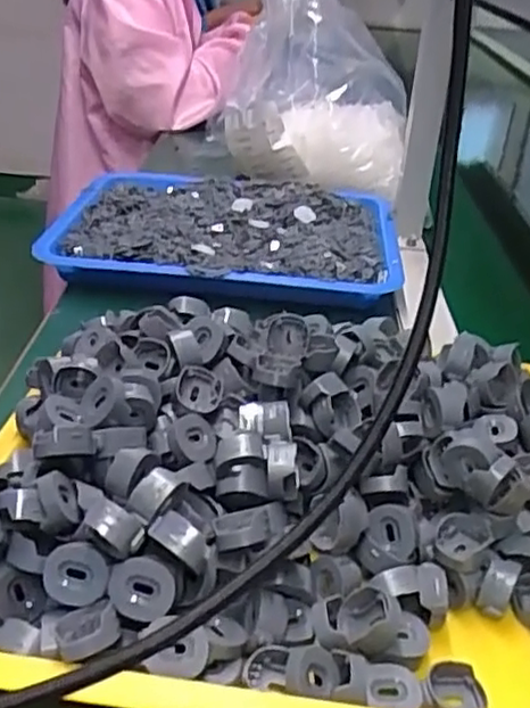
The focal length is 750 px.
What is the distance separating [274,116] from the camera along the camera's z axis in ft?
2.77

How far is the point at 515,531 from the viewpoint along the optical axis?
0.39 m

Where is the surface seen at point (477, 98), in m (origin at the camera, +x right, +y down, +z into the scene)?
(0.708, -0.853, 2.482)

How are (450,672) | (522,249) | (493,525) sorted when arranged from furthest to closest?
(522,249), (493,525), (450,672)

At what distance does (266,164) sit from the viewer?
2.788 ft

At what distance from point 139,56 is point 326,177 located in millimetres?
455

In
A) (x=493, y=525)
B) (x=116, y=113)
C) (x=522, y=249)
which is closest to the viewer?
(x=493, y=525)

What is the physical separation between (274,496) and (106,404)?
96mm

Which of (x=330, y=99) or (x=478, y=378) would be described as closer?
(x=478, y=378)

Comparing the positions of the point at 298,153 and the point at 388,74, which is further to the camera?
the point at 388,74

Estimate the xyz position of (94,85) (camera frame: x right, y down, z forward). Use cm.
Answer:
(-27.9, -43.9, 121.8)

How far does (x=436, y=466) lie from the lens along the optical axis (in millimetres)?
407

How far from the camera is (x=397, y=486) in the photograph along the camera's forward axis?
379 millimetres

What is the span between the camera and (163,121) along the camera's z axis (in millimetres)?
1136

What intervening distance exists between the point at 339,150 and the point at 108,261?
0.33 m

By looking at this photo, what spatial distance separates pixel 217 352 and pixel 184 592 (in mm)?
142

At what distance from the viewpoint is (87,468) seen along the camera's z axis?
1.224ft

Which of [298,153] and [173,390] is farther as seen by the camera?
[298,153]

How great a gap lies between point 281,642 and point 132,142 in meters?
1.10

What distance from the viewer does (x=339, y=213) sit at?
78.4 centimetres

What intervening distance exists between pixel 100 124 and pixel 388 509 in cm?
105.8

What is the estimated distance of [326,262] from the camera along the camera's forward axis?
656 millimetres

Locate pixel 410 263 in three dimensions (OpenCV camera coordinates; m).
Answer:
(0.155, -0.097, 0.798)
